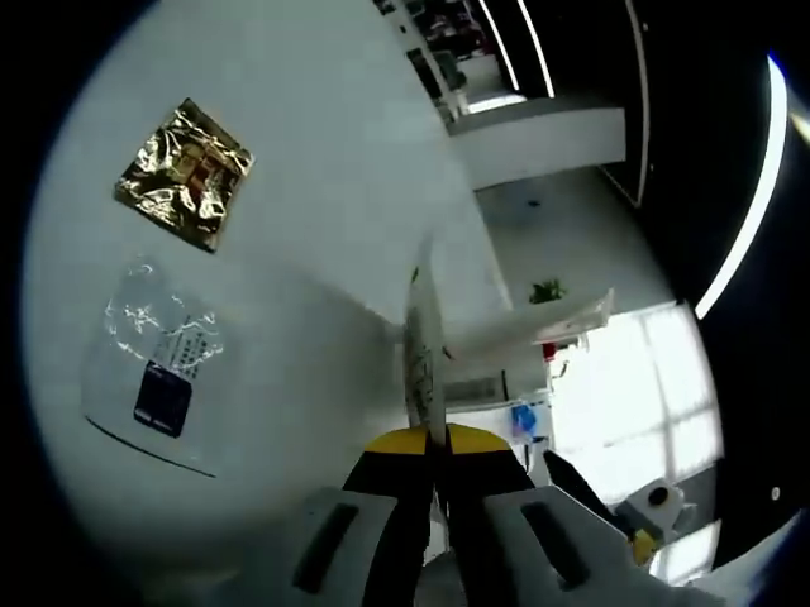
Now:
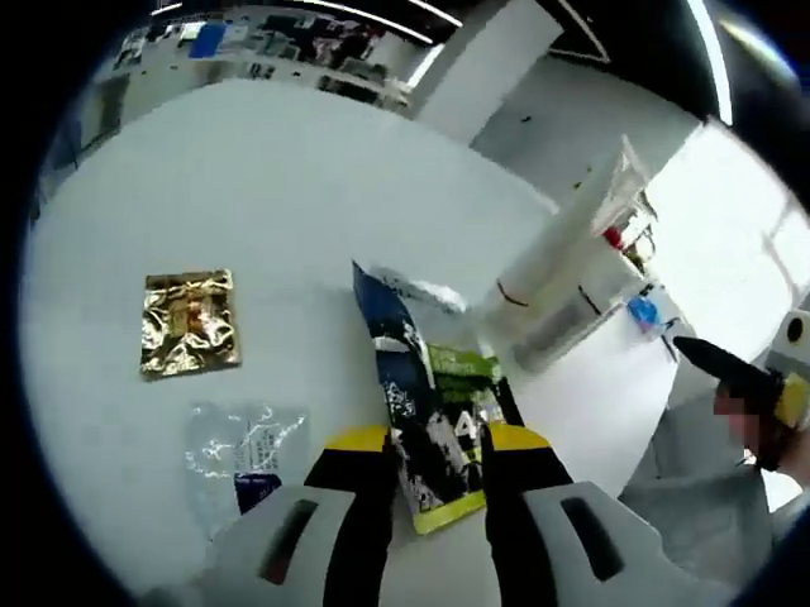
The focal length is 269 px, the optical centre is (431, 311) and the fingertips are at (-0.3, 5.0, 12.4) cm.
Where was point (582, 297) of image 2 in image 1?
[501, 380]
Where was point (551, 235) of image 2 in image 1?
[502, 322]
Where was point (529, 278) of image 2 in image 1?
[470, 342]
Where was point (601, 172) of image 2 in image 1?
[572, 301]
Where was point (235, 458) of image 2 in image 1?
[157, 344]
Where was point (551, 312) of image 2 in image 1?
[470, 377]
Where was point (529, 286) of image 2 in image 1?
[466, 347]
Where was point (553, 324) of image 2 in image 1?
[465, 386]
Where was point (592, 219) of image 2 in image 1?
[541, 329]
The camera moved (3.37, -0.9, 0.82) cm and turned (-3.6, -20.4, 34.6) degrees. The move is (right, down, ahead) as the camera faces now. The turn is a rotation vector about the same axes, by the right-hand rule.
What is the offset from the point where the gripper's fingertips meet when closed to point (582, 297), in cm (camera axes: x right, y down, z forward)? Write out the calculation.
Same point in image 1: (501, 380)
Lens distortion: too large to triangulate
Depth ~ 16.6 cm
Right of the camera ~ 10.6 cm
Down from the camera ~ -1.0 cm
Offset = (right, down, depth) - fingertips = (10.6, -1.0, 16.6) - (-0.3, 5.0, 12.4) = (10.9, -6.0, 4.2) cm
If I closed now, would that point be between the fingertips? no
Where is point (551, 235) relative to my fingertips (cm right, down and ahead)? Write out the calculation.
Same point in image 1: (502, 322)
Lens distortion: too large to triangulate
Depth ~ 17.0 cm
Right of the camera ~ 8.4 cm
Down from the camera ~ -5.3 cm
Offset = (right, down, depth) - fingertips = (8.4, -5.3, 17.0) - (-0.3, 5.0, 12.4) = (8.7, -10.3, 4.6) cm
If I closed now, would that point be between the fingertips? no
